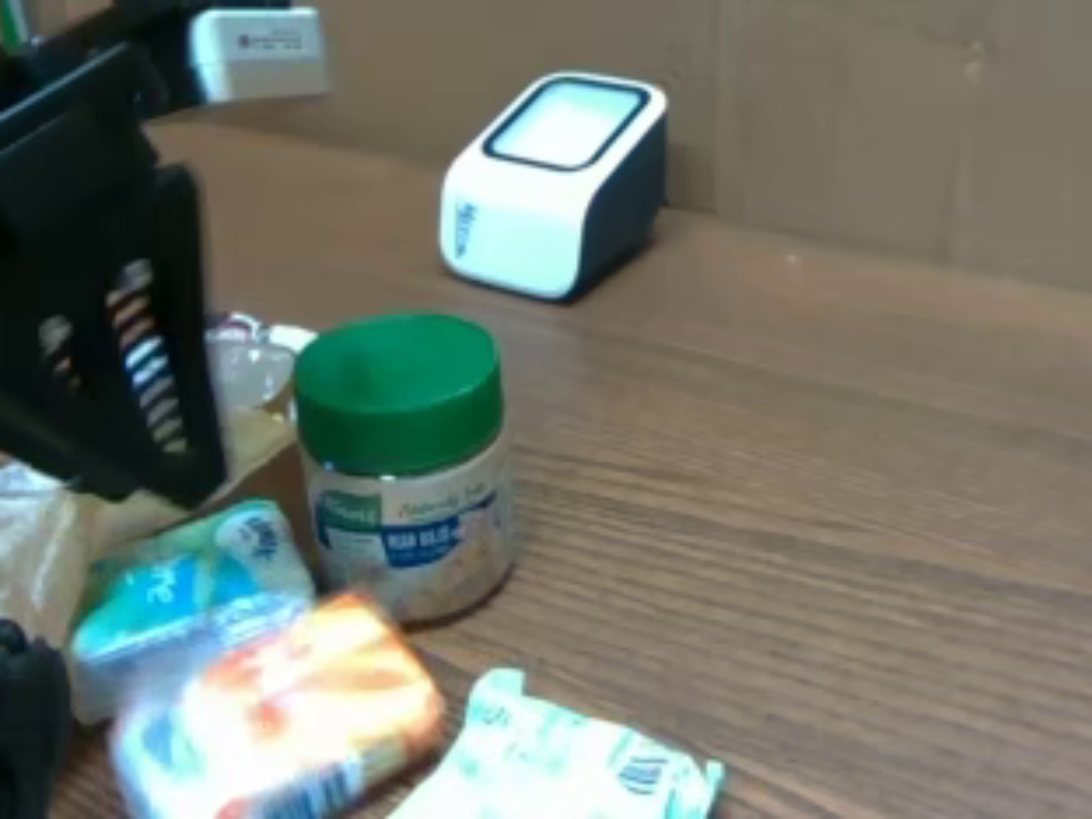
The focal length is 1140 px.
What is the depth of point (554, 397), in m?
0.51
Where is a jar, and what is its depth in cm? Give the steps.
Pixel: (400, 407)
Edge pixels: (389, 316), (424, 622)
Apparent span = sqrt((424 - 389)^2 + (622 - 316)^2) = 308 px
True span: about 10.0 cm
Distance = focal length * true span / apparent span = 1140 * 10.0 / 308 = 37.0 cm
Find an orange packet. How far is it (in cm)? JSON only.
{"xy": [299, 722], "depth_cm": 30.3}
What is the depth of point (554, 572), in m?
0.40
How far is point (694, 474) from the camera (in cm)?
45.3
